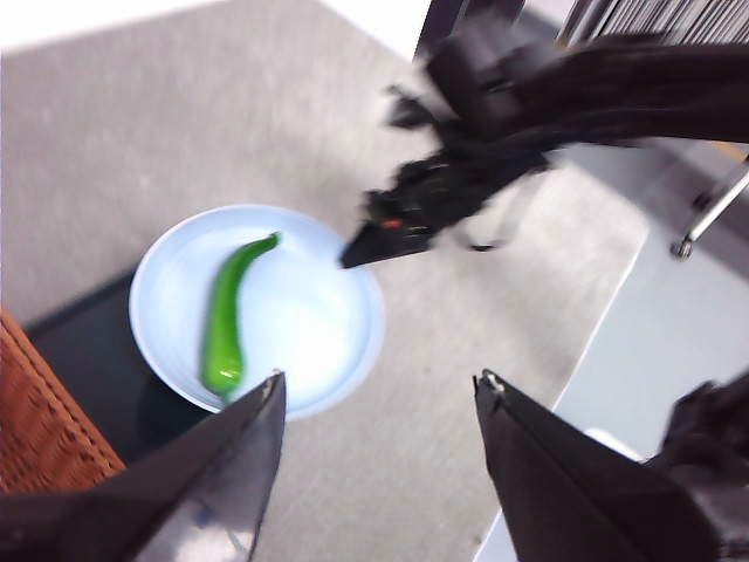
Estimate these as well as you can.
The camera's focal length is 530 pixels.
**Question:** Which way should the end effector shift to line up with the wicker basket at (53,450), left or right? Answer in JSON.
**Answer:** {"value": "left"}

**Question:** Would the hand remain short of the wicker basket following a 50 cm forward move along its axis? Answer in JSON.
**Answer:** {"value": false}

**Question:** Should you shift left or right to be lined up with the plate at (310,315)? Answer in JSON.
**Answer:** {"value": "left"}

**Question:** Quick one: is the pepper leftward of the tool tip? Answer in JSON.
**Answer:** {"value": true}

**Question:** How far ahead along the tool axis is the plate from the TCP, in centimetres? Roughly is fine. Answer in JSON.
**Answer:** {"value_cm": 38}

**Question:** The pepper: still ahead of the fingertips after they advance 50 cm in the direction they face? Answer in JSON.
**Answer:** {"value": false}

